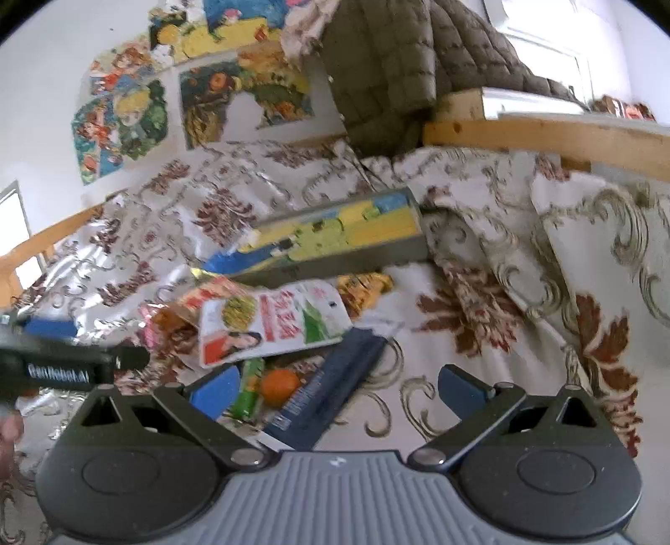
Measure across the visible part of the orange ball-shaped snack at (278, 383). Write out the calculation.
True span ≈ 3.8 cm
Edges: (263, 401), (292, 369)
Span in pixels = √((292 − 263)² + (401 − 369)²) = 43 px
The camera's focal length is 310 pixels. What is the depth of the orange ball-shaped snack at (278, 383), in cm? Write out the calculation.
Distance = focal length × true span ÷ span in pixels = 310 × 3.8 ÷ 43 = 27.4 cm
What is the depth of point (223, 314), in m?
0.33
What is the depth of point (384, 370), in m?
0.25
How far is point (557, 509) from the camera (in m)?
0.03
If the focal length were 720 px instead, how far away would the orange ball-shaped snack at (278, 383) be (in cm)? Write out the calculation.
Distance = focal length × true span ÷ span in pixels = 720 × 3.8 ÷ 43 = 63.6 cm
